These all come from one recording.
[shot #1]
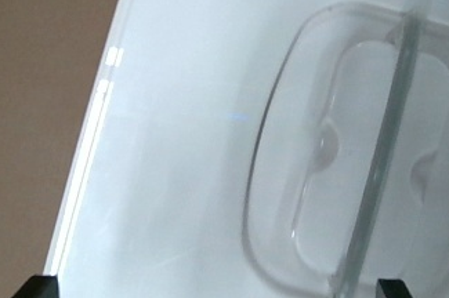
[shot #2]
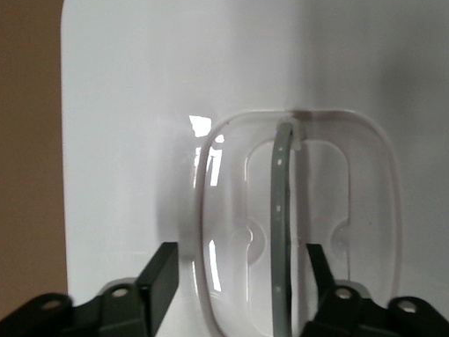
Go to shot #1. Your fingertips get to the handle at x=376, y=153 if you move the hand 61 millimetres to the right, 31 millimetres up and 59 millimetres forward.
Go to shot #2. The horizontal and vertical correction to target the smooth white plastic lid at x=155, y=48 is 41 millimetres to the left and 101 millimetres up.
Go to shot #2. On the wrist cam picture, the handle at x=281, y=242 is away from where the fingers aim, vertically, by 19 millimetres up.
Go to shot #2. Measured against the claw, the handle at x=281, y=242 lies right.
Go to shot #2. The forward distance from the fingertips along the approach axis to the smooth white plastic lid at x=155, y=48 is 7 millimetres.
